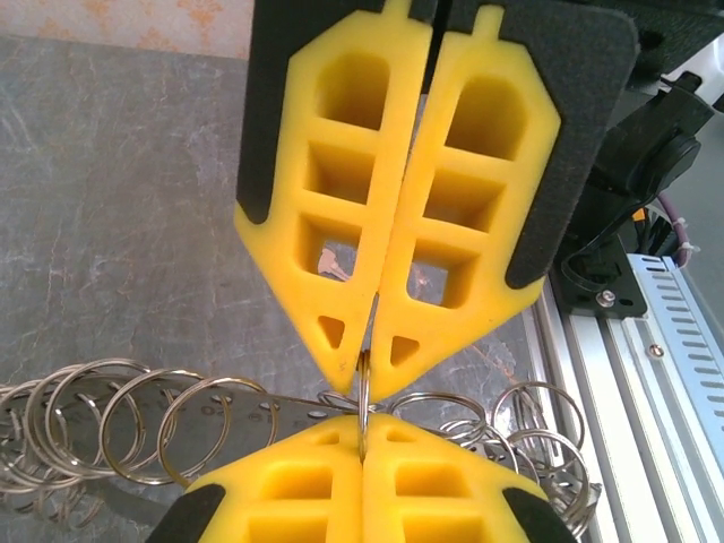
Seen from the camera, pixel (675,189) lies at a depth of 46.5 centimeters.
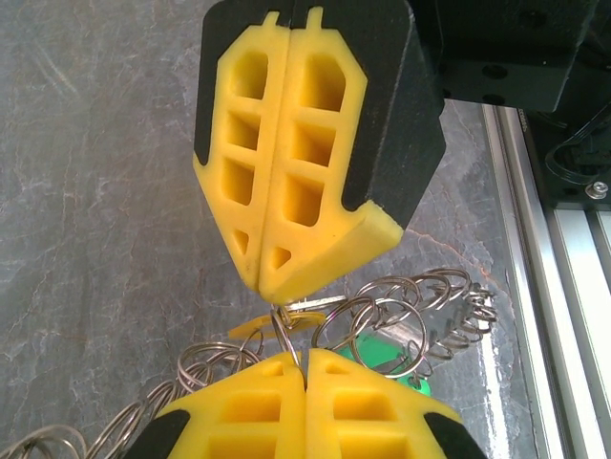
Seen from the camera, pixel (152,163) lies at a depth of 34.1 centimeters.
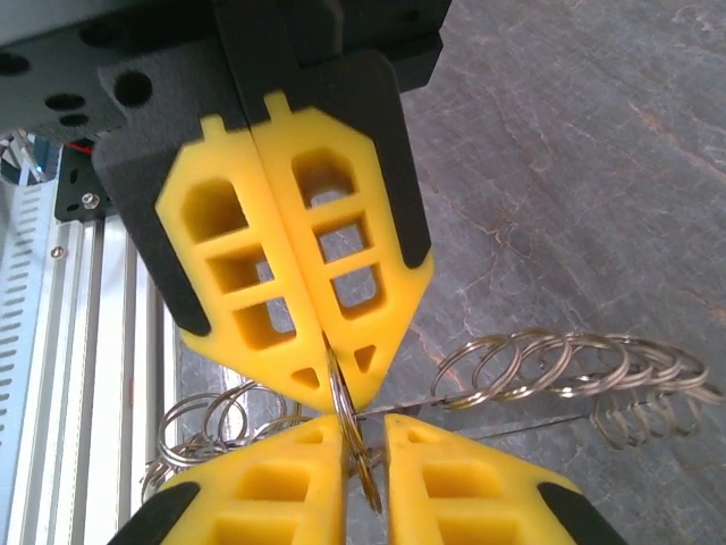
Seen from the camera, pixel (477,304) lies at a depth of 30.3 centimeters.
